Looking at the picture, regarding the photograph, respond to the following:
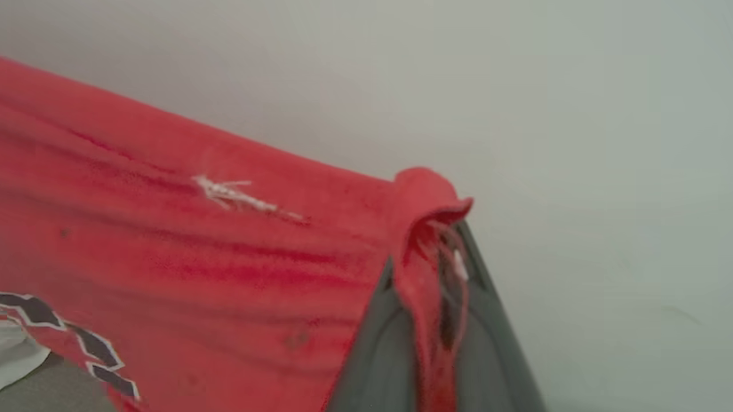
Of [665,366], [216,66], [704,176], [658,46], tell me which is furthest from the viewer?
[665,366]

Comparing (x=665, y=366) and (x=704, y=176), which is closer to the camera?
(x=704, y=176)

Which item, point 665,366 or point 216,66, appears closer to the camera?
point 216,66

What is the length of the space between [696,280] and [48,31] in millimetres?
402

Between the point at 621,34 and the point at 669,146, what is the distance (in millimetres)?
64

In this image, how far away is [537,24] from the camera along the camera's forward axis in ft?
0.591

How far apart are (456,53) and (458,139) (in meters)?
0.046

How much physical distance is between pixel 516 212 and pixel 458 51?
100mm

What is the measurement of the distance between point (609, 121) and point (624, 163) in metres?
0.027

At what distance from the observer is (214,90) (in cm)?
25.1

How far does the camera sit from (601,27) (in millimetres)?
173

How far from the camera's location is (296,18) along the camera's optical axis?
0.212 meters

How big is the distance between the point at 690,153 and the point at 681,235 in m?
0.055

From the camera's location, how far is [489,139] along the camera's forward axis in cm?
22.1

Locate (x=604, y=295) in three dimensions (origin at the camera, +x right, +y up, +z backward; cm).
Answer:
(15.5, -5.9, -26.5)

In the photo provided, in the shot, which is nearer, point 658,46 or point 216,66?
point 658,46

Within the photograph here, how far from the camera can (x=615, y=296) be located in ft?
0.863

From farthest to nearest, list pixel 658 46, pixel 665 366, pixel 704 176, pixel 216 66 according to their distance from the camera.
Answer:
pixel 665 366 → pixel 216 66 → pixel 704 176 → pixel 658 46

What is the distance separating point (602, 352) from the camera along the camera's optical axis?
0.982 feet

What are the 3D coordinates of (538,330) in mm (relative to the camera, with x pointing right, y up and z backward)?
(125, -92, -303)

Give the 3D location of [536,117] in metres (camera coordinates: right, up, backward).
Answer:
(0.084, 0.044, -0.206)

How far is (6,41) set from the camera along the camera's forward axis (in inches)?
10.65

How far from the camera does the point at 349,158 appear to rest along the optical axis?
0.825ft
